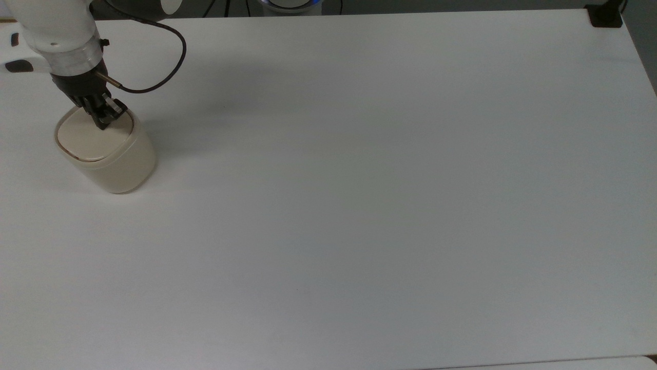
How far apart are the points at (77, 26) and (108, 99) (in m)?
0.154
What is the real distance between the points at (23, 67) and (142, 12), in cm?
18.1
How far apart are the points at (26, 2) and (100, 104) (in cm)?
21.4
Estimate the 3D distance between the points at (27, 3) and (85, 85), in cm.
15.8
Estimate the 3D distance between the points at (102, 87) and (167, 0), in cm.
19.1
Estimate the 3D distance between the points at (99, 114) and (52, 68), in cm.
14.8
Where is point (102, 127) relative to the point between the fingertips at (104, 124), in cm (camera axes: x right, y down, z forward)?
0.2, 0.8, -1.2
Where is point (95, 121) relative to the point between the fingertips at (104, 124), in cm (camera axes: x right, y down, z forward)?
-0.3, -0.2, -2.4
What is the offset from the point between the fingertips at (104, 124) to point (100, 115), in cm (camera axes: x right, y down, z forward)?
1.7, -0.8, -4.8
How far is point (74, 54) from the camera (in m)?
0.595
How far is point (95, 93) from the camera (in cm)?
68.1
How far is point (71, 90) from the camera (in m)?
0.660
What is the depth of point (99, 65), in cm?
65.6
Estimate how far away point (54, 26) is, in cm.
54.7
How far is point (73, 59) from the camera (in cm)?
60.0
